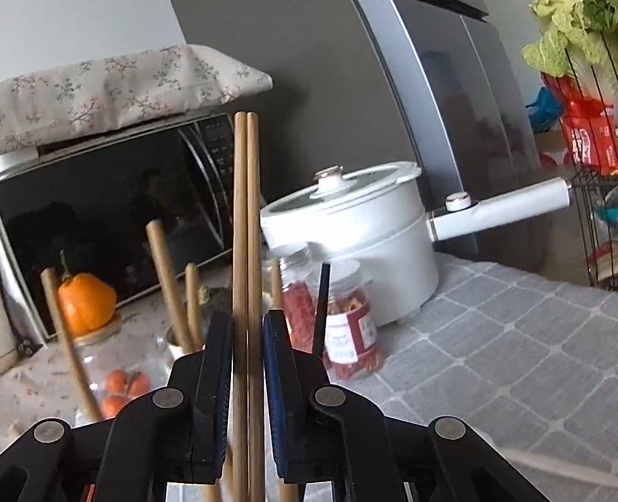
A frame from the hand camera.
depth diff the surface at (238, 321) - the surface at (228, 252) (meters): -0.558
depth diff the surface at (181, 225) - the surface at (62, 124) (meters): 0.163
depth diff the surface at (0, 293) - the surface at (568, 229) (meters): -0.683
